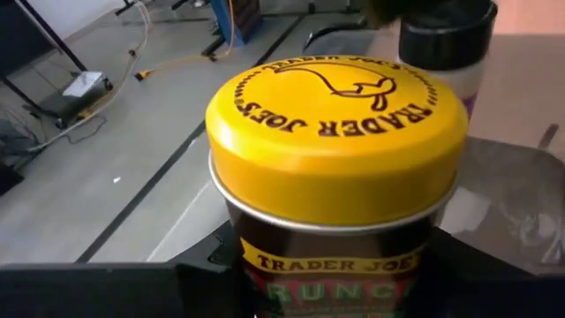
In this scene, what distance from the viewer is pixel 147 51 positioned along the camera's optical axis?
9.484 feet

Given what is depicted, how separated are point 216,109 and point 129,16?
456.4cm

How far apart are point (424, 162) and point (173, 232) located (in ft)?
0.507

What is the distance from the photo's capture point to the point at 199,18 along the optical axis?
3.129 metres

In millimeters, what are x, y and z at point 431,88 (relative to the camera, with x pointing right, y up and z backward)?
(33, 16, -63)

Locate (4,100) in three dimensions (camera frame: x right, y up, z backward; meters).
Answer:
(-2.486, 0.541, -2.512)

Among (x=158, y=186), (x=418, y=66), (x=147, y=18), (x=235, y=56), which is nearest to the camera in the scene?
(x=418, y=66)

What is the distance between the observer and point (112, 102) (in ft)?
7.906

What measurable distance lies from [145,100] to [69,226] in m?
1.108

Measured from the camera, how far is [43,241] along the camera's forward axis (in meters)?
1.531

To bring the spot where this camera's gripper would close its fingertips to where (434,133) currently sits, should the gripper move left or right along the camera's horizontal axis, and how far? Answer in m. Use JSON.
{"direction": "right", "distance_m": 0.018}

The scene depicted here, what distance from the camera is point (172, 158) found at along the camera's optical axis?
67.03 inches

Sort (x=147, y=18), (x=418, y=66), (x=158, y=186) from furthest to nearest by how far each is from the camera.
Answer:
(x=147, y=18) > (x=158, y=186) > (x=418, y=66)

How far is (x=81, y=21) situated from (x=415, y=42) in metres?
4.417

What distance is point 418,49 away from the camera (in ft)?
0.483

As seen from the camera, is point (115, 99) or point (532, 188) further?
point (115, 99)

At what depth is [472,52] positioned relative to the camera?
144 millimetres

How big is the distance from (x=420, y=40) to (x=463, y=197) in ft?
0.383

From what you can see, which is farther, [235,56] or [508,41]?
[235,56]

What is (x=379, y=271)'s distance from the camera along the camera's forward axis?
0.214 feet

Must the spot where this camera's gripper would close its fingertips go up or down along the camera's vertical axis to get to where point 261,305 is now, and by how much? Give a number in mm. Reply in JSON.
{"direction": "down", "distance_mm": 19}

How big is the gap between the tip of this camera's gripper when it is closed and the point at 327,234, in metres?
0.053

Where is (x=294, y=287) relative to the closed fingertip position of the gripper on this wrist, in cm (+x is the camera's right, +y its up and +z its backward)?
(-0.8, -1.2, 4.0)

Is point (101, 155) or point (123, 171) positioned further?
point (101, 155)

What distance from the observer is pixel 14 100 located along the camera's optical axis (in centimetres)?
252.7

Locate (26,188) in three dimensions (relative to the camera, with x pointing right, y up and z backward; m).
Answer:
(-1.746, -0.184, -1.911)

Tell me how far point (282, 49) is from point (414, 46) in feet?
7.124
